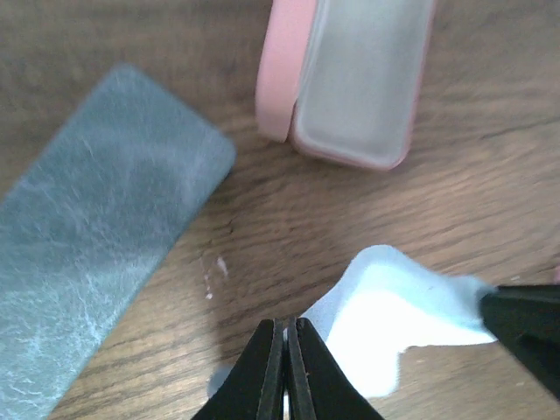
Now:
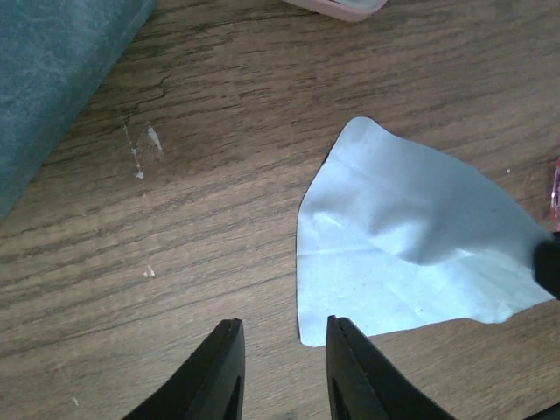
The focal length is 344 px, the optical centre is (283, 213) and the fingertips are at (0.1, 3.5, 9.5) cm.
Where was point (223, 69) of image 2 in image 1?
[277, 210]
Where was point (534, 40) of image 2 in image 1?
[521, 173]
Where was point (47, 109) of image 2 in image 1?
[158, 260]
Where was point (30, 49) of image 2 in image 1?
[152, 220]
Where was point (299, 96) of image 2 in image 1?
[335, 228]
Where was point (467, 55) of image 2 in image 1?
[468, 188]
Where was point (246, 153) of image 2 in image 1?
[294, 275]
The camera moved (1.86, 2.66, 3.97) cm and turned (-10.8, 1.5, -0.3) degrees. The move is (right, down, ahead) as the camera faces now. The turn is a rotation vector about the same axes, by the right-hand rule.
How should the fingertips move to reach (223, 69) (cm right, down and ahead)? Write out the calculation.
In image 1: (277, 210)
Lens distortion: small
Without the rotation = (277, 210) rotated by (10.8, -1.5, 0.3) degrees = (268, 144)
Parallax in y = 144 - 69 = 75 px
Pixels from centre = 144 - 213 = -69 px
Depth = (focal length * move down - pixels from centre * move ahead) / parallax = (344 * 2.66 - (-69) * 3.97) / 75 = (915.04 - (-273.93)) / 75 = 1188.97 / 75 = 15.9 cm
Right of the camera = (x - centre x) * depth / focal length = (223 - 283) * 15.9 / 344 = -2.8 cm
Down from the camera = (y - centre y) * depth / focal length = (69 - 213) * 15.9 / 344 = -6.7 cm
Offset = (right, down, depth) - fingertips = (-2.8, -6.7, 15.9) - (0.1, 3.5, 9.5) = (-2.9, -10.2, 6.4) cm
Between the fingers? no
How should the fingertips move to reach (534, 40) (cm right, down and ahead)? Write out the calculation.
In image 1: (521, 173)
Lens distortion: small
Without the rotation = (521, 173) rotated by (10.8, -1.5, 0.3) degrees = (517, 108)
Parallax in y = 108 - 40 = 68 px
Pixels from centre = 108 - 213 = -105 px
Depth = (focal length * move down - pixels from centre * move ahead) / parallax = (344 * 2.66 - (-105) * 3.97) / 68 = (915.04 - (-416.85)) / 68 = 1331.89 / 68 = 19.6 cm
Right of the camera: about 14.5 cm
Down from the camera: about -10.0 cm
Offset = (right, down, depth) - fingertips = (14.5, -10.0, 19.6) - (0.1, 3.5, 9.5) = (14.4, -13.5, 10.1) cm
Between the fingers? no
